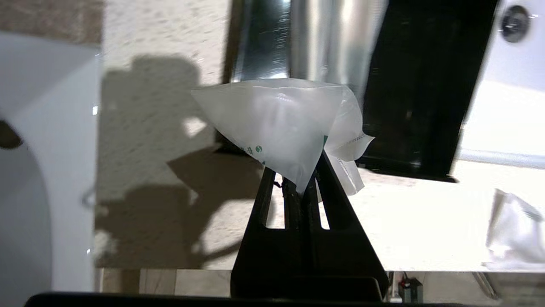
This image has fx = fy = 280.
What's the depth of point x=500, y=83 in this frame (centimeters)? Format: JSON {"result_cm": 30}
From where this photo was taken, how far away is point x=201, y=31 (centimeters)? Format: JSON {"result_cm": 23}
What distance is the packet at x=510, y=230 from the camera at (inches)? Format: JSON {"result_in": 13}
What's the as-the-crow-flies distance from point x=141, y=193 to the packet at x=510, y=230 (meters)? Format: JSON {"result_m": 0.40}
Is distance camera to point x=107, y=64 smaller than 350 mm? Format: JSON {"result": true}
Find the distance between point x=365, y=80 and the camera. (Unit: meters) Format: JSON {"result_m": 0.26}
